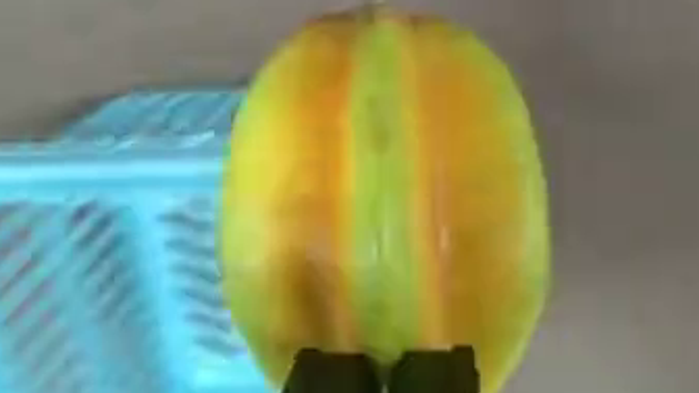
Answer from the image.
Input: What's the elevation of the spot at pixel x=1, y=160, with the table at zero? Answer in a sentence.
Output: Its height is 174 millimetres.
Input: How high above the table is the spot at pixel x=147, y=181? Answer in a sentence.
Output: Its height is 179 millimetres.
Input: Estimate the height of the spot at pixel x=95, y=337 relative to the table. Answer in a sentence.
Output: Its height is 86 millimetres.
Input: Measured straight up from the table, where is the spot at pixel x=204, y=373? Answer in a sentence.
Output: Its height is 15 millimetres.
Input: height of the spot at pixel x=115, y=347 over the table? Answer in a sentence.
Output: It's 69 millimetres up.
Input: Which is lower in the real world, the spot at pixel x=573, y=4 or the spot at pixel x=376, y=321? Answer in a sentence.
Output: The spot at pixel x=573, y=4 is lower.
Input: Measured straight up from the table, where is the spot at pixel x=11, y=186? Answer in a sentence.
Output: It's 179 millimetres up.
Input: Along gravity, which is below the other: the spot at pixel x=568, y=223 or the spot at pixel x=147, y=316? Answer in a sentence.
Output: The spot at pixel x=568, y=223 is lower.
